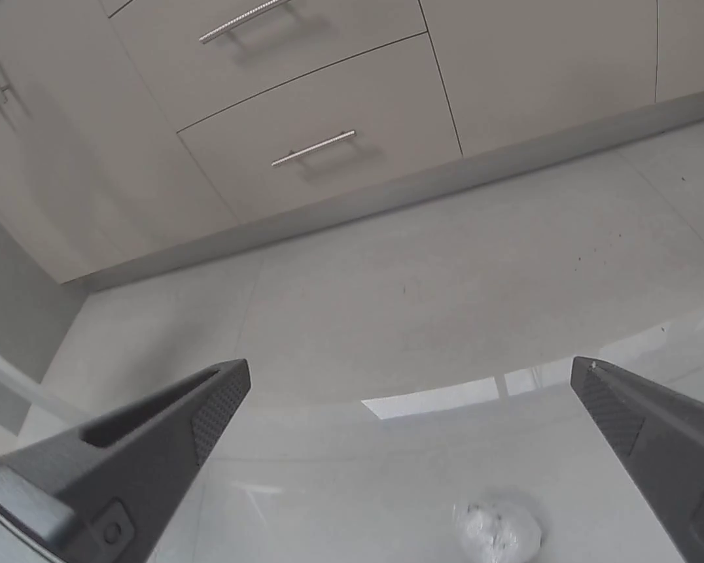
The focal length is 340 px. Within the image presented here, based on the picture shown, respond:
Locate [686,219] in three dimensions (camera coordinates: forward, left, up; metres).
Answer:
(0.378, -0.532, 0.067)

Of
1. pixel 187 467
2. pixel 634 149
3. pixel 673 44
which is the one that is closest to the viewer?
pixel 187 467

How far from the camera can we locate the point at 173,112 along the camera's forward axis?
500 mm

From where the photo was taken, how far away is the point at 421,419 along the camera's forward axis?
42.6 centimetres

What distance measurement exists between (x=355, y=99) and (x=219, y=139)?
0.817ft

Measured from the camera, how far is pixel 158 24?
383 mm

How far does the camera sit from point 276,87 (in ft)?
1.50

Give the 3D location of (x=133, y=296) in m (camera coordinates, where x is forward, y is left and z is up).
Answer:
(0.928, 0.635, -0.069)

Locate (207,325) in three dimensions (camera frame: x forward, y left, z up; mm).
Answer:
(715, 304, -100)

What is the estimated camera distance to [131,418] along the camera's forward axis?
66 mm

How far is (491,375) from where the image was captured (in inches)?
16.43

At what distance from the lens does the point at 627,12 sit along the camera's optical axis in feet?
0.95

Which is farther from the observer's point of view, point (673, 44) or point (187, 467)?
point (673, 44)

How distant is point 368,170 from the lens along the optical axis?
564 millimetres

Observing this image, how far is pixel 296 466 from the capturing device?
455mm

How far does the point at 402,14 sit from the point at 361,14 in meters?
0.06

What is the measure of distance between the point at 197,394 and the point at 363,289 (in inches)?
20.78

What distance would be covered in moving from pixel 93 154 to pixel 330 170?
0.50m

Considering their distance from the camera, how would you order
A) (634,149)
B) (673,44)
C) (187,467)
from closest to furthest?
(187,467)
(673,44)
(634,149)

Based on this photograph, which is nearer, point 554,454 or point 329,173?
point 554,454

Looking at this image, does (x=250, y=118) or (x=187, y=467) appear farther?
(x=250, y=118)

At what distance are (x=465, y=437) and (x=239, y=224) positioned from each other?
0.56m

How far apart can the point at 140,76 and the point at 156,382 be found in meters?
0.58
